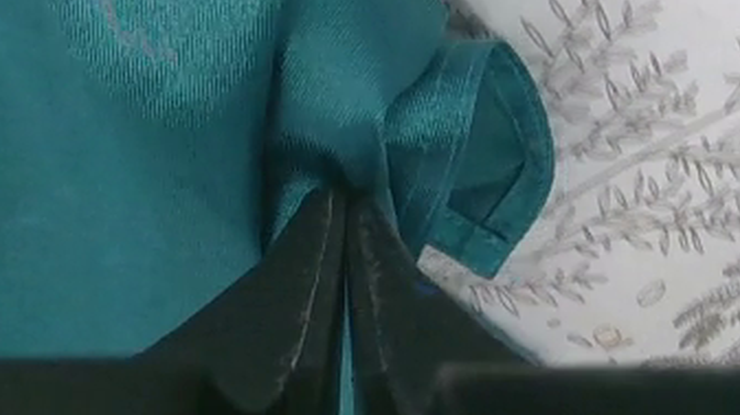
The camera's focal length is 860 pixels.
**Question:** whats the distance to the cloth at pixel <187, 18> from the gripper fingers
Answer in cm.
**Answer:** roughly 4 centimeters

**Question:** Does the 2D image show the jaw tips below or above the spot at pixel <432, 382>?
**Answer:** above

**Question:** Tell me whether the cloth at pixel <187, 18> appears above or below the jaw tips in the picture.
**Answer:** above

